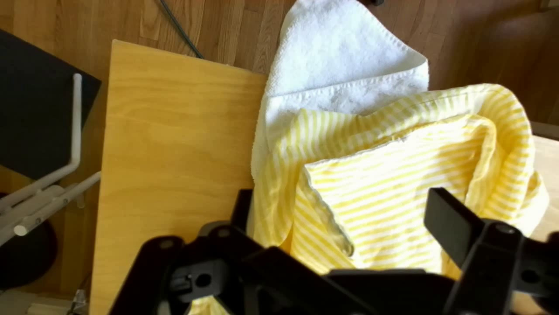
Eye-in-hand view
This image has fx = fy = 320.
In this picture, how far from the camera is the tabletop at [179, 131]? Approx. 286 mm.
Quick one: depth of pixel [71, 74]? Approx. 945 mm.
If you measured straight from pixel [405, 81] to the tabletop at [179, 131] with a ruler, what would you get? Approx. 204 mm.
